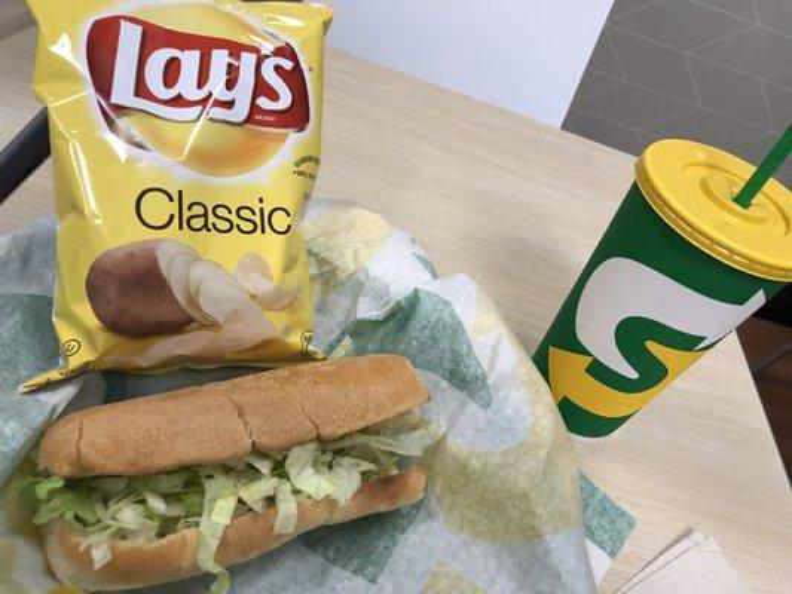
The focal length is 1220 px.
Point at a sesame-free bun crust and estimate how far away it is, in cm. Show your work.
Pixel: (232, 418)
Endpoints: (39, 456), (419, 382)
Size in pixels = √((419 - 39)² + (456 - 382)²) = 387 px
Actual size ≈ 16.2 cm
Depth = focal length × actual size / size in pixels = 1220 × 16.2 / 387 = 51.1 cm
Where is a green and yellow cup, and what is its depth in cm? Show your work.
Pixel: (664, 282)
Endpoints: (563, 416), (751, 167)
Size in pixels = √((751 - 563)² + (416 - 167)²) = 312 px
Actual size ≈ 13.0 cm
Depth = focal length × actual size / size in pixels = 1220 × 13.0 / 312 = 50.8 cm
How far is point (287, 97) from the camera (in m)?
0.527
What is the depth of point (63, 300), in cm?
50.2
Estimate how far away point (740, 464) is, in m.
0.608
